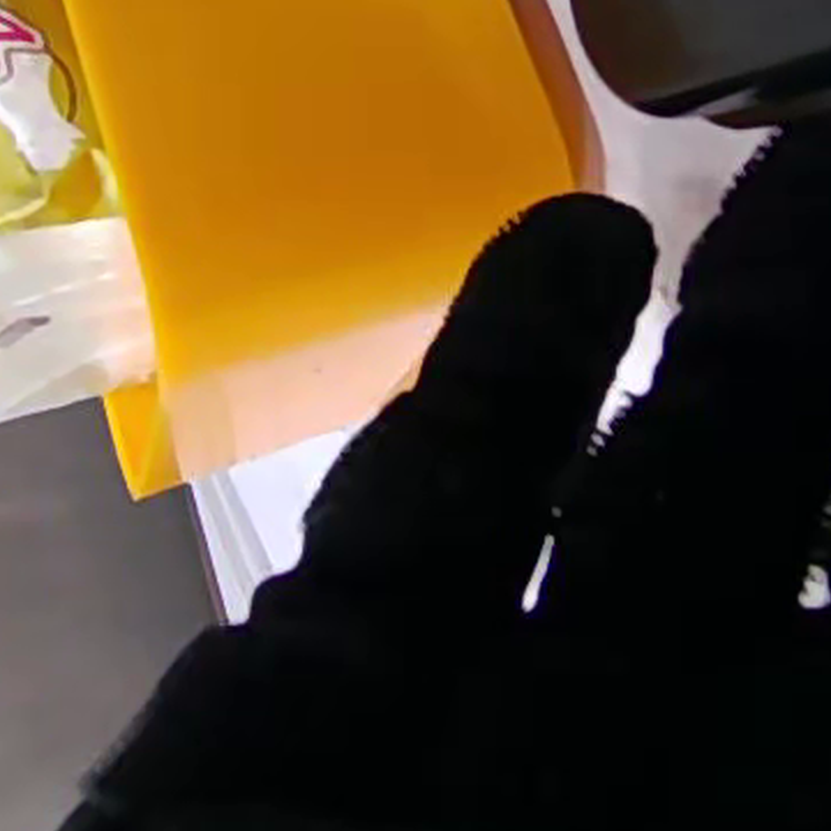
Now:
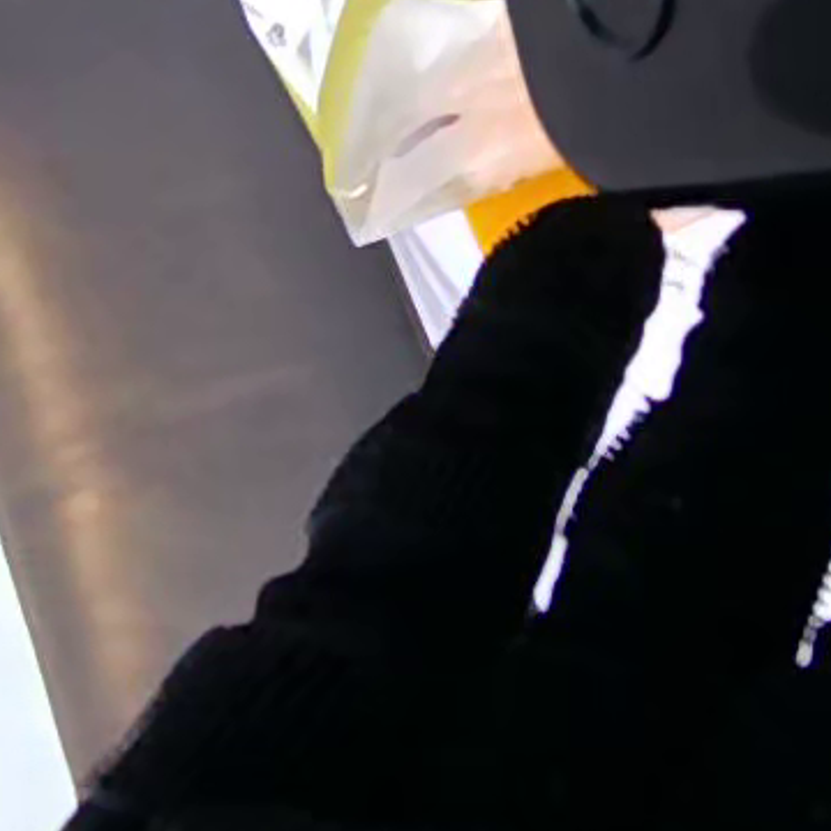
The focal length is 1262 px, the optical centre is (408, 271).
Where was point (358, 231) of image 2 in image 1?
out of view
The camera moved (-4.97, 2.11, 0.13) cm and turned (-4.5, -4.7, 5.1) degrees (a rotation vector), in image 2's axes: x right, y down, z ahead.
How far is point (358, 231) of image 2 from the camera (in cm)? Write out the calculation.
Same point in image 1: out of view, so can't triangulate
Depth by eye ≈ 23.6 cm
